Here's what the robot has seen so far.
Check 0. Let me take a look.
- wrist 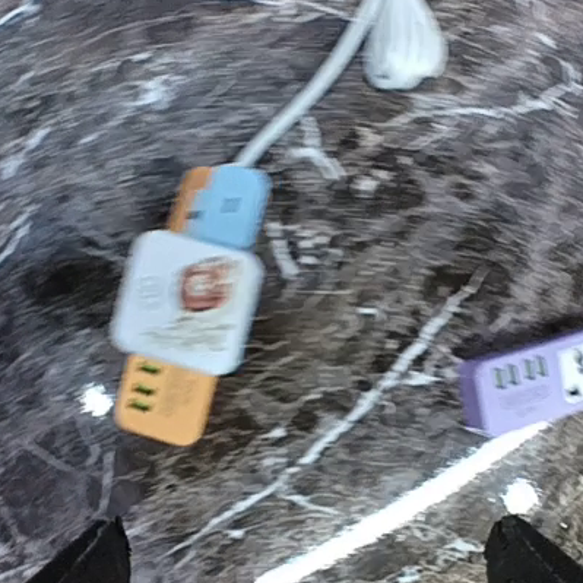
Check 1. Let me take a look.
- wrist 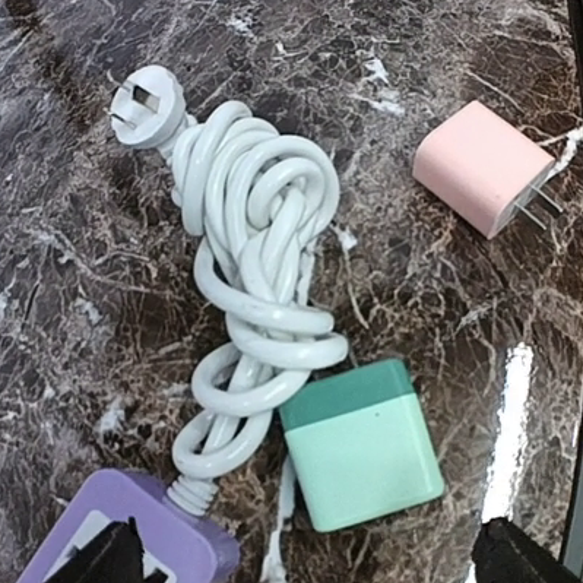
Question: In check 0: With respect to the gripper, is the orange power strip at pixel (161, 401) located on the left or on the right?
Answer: Left

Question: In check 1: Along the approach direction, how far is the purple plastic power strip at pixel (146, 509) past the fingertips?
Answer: Around 0.030 metres

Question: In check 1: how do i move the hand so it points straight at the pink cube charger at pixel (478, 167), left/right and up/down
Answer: Right 0.063 metres, then up 0.056 metres

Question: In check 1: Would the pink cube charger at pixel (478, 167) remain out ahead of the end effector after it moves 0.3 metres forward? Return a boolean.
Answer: False

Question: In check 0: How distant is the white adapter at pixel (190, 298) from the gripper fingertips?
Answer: Around 0.141 metres

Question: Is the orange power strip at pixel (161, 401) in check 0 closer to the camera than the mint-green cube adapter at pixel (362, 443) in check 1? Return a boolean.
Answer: False

